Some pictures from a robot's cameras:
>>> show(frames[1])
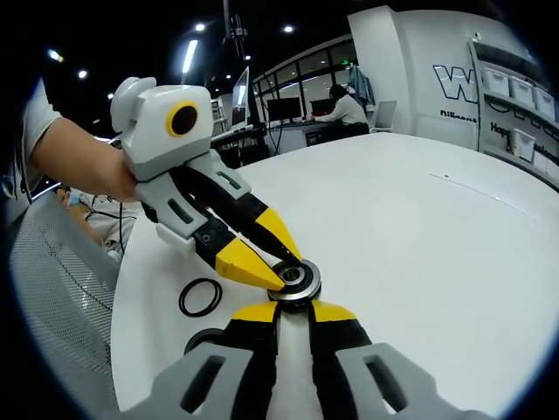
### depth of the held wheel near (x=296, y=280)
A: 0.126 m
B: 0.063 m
A

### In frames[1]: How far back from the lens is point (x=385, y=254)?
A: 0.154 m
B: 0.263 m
A

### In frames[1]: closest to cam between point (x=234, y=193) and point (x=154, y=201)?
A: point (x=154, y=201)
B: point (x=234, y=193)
A

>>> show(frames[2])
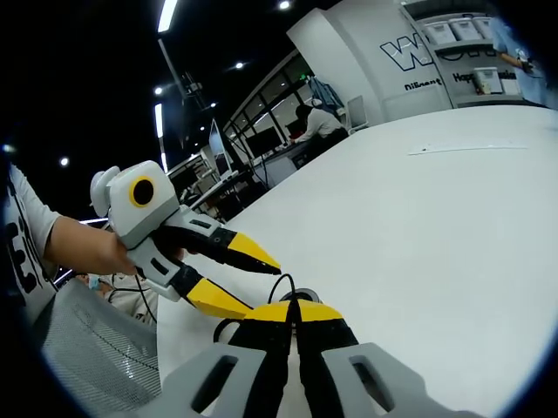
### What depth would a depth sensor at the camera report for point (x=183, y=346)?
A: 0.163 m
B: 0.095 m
A

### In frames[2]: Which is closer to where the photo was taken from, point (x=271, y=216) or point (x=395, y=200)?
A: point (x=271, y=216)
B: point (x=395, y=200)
B

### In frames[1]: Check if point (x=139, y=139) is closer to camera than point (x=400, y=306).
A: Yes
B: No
A

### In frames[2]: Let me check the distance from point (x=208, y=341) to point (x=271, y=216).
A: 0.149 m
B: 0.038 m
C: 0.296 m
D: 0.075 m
C

